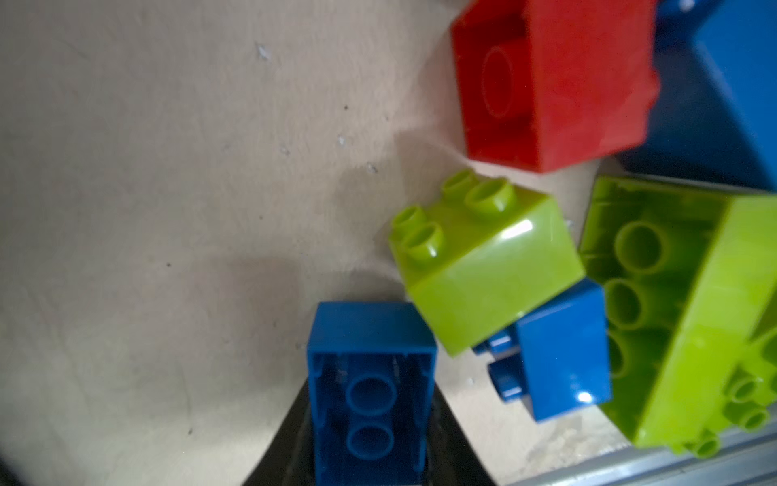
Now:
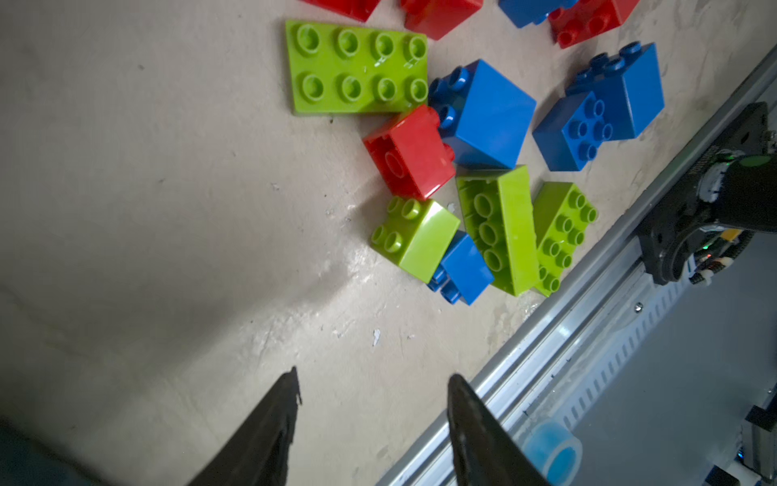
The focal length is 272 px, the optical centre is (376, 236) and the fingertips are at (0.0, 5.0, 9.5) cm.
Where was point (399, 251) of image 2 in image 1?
[430, 265]
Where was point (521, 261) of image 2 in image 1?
[680, 389]
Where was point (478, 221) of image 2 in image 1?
[608, 271]
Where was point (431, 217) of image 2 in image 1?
[530, 230]
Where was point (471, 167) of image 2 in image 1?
[643, 166]
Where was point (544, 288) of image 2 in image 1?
[685, 446]
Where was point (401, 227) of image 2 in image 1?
[451, 221]
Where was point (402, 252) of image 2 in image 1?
[435, 267]
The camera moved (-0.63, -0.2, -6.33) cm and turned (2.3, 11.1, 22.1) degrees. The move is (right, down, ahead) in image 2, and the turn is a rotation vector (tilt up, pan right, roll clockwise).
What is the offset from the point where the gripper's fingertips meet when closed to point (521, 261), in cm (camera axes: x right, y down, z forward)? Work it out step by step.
Same point in image 1: (680, 389)
Lens distortion: small
With the camera's turn undone = (680, 389) rotated by (-2.3, -11.1, -22.1) degrees = (614, 278)
Shift in x = 614 - 521 = 93 px
Pixels from centre = 614 - 376 = 238 px
Depth = (focal length * move right - pixels from centre * move ahead) / shift = (272 * (-0.63) - 238 * (-6.33)) / 93 = (-171.36 - (-1506.54)) / 93 = 1335.18 / 93 = 14.4 cm
Right of the camera = (x - centre x) * depth / focal length = (521 - 376) * 14.4 / 272 = 7.7 cm
Down from the camera = (y - centre y) * depth / focal length = (261 - 236) * 14.4 / 272 = 1.3 cm
From the fingertips = (right, down, depth) - fingertips = (7.7, 1.3, 14.4) - (0.0, 5.0, 9.5) = (7.7, -3.7, 4.9) cm
Is that point where the fingertips would close? no
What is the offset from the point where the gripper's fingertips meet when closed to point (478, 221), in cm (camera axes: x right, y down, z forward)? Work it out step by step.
Same point in image 1: (608, 271)
Lens distortion: small
With the camera's turn undone = (608, 271) rotated by (-2.3, -11.1, -22.1) degrees = (529, 207)
Shift in x = 529 - 478 = 51 px
Pixels from centre = 529 - 376 = 153 px
Depth = (focal length * move right - pixels from centre * move ahead) / shift = (272 * (-0.63) - 153 * (-6.33)) / 51 = (-171.36 - (-968.49)) / 51 = 797.13 / 51 = 15.6 cm
Right of the camera = (x - centre x) * depth / focal length = (478 - 376) * 15.6 / 272 = 5.9 cm
Down from the camera = (y - centre y) * depth / focal length = (221 - 236) * 15.6 / 272 = -0.9 cm
From the fingertips = (right, down, depth) - fingertips = (5.9, -0.9, 15.6) - (0.0, 5.0, 9.5) = (5.9, -5.9, 6.1) cm
Is that point where the fingertips would close? no
